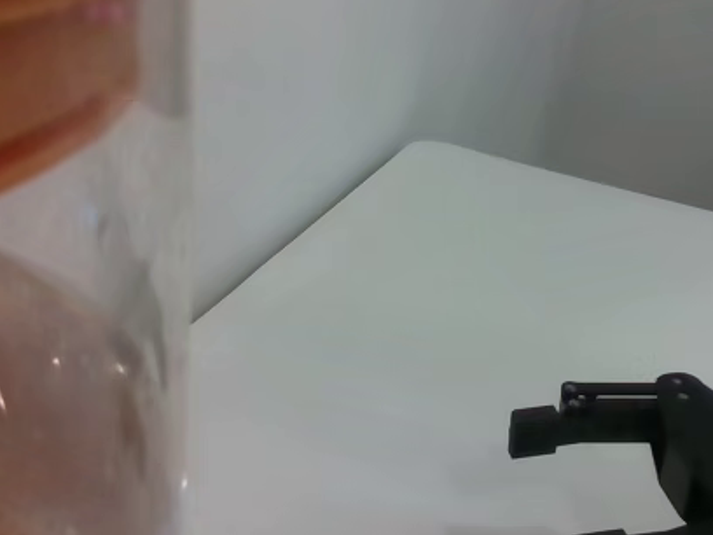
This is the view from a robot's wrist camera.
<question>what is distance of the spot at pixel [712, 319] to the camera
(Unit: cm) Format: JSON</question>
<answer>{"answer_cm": 64.1}</answer>
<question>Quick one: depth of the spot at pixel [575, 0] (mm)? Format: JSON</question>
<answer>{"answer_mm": 1231}</answer>
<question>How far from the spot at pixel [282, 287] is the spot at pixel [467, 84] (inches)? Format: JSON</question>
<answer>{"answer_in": 15.2}</answer>
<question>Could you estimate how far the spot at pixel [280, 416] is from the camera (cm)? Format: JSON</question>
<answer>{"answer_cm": 52.1}</answer>
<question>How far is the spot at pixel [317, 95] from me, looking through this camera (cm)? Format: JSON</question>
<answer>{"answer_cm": 66.5}</answer>
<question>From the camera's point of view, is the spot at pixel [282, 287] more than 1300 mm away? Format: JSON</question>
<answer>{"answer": false}</answer>
